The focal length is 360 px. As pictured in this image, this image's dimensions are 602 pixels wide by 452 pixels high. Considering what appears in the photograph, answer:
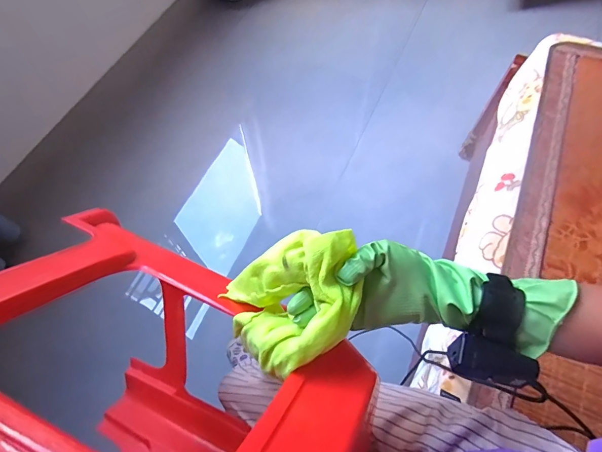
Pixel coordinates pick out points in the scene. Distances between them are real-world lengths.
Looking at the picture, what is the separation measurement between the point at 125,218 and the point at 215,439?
185.4cm

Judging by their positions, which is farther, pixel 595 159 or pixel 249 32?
pixel 249 32

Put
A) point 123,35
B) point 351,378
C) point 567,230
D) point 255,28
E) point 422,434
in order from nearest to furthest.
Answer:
point 351,378 < point 422,434 < point 567,230 < point 123,35 < point 255,28

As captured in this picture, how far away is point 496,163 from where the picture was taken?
747mm

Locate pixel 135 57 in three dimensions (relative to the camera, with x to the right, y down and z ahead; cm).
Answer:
(-86.5, -88.1, 188.8)

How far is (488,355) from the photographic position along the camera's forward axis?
32.4 centimetres

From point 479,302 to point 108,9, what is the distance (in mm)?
1986

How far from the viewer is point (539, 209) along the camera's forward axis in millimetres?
606

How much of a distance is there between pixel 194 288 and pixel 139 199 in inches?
78.45

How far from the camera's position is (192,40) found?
1977mm

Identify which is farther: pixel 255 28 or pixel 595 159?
pixel 255 28

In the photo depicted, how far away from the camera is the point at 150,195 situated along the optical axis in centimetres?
224.5

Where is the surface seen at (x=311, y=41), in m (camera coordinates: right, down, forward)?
(0.061, -1.077, 2.117)

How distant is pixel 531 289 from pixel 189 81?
7.173 feet

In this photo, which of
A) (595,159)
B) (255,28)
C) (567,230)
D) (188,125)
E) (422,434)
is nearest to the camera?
(422,434)

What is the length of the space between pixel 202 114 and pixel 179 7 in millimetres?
619

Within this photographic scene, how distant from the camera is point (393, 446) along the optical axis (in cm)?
40.7

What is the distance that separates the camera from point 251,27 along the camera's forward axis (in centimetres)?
205.1

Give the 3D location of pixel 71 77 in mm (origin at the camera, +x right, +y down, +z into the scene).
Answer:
(-1032, -667, 1630)

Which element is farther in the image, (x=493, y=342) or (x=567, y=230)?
(x=567, y=230)

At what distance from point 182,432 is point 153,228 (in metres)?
1.94

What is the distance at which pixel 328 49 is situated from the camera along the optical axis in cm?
212.8

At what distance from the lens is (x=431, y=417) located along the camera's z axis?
0.41 m
